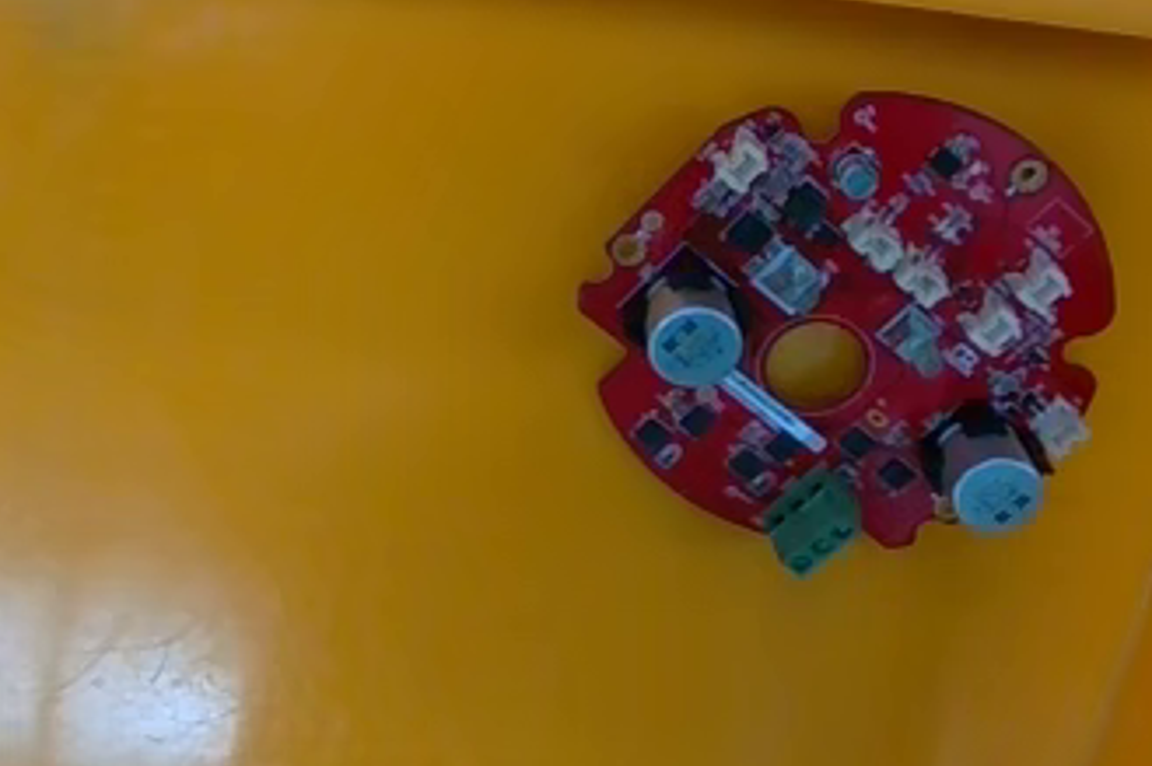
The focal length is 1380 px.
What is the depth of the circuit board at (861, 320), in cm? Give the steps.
Real size ≈ 9.1 cm
Opposite edges: (593, 320), (1108, 320)
Apparent size = 1108 - 593 = 515 px
Distance = focal length * real size / apparent size = 1380 * 9.1 / 515 = 24.4 cm
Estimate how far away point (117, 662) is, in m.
0.282
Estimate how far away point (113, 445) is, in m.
0.266
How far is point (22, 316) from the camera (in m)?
0.256
